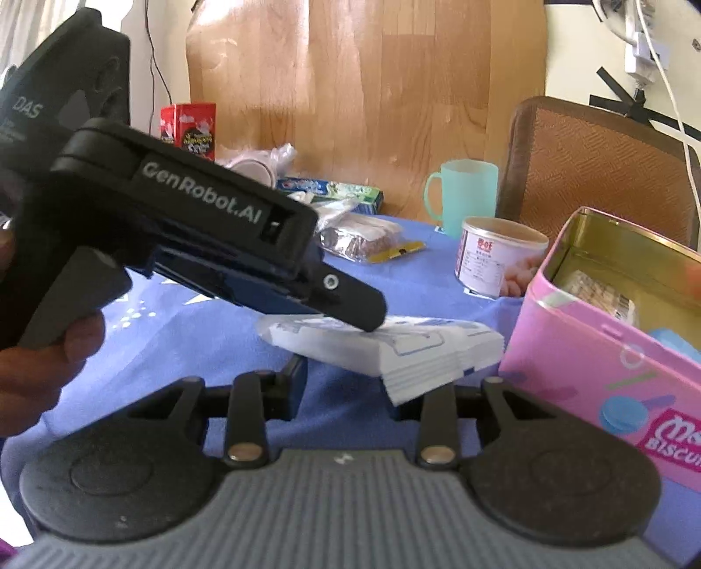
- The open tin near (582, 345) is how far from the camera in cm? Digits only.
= 11.6
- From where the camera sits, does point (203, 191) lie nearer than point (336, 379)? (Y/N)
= Y.
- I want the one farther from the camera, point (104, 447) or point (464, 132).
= point (464, 132)
